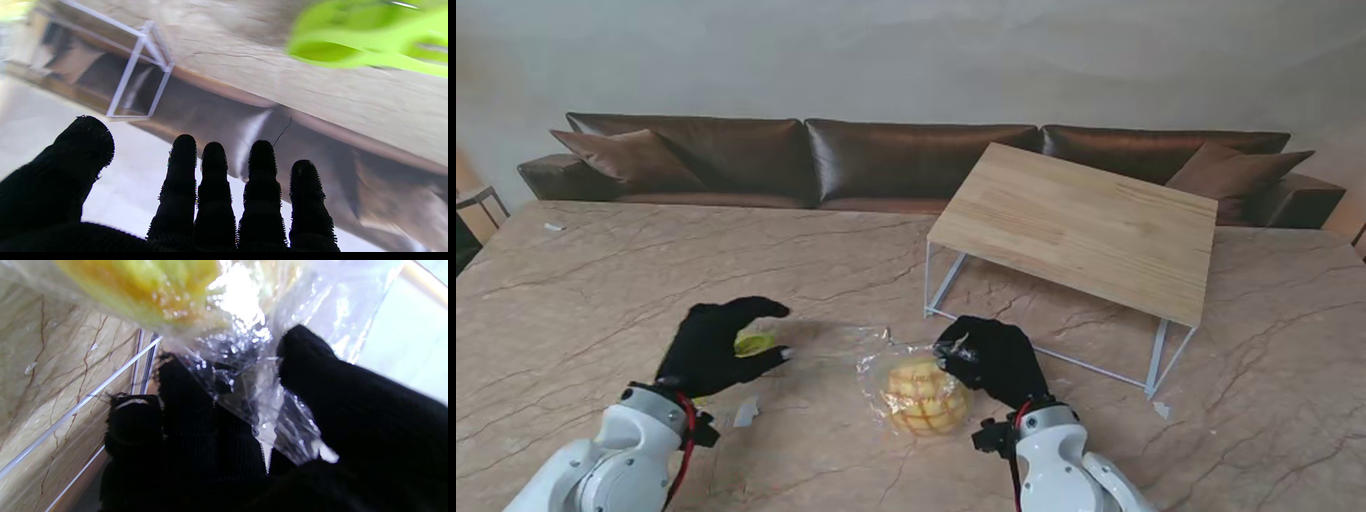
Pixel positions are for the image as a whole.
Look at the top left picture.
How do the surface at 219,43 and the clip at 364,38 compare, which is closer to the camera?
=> The clip at 364,38
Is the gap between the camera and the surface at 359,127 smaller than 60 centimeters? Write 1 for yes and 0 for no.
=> 1
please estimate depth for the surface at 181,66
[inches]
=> 21.9 inches
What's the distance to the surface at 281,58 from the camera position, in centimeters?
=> 25.3 centimeters
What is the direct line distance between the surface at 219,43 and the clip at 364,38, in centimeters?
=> 21.1 centimeters
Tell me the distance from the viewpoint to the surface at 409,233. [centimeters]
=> 38.9 centimeters
